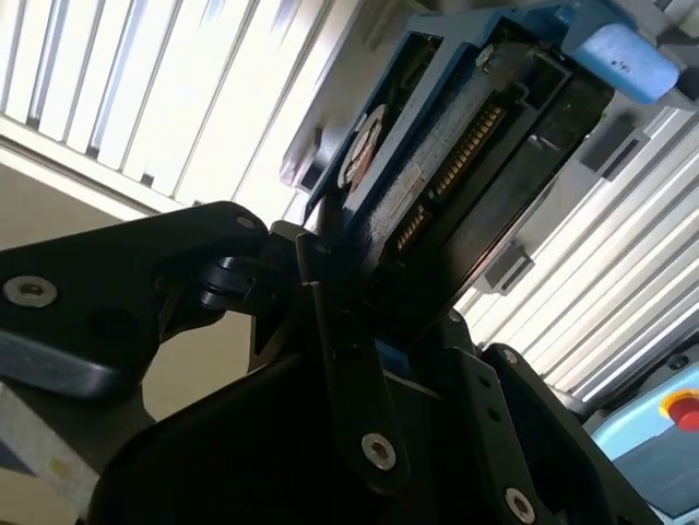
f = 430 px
Query: The point at (196, 246) is how far from the camera?
[1] 38mm
[2] 60mm
[3] 94mm
Result: 3
Query: Depth comparison between the point at (115, 230) and the point at (605, 235): which is farther?
[1] the point at (115, 230)
[2] the point at (605, 235)
Result: 2
Query: What distance is the point at (125, 70) from the camera at?
[1] 518mm
[2] 282mm
[3] 153mm
[4] 953mm
Result: 2
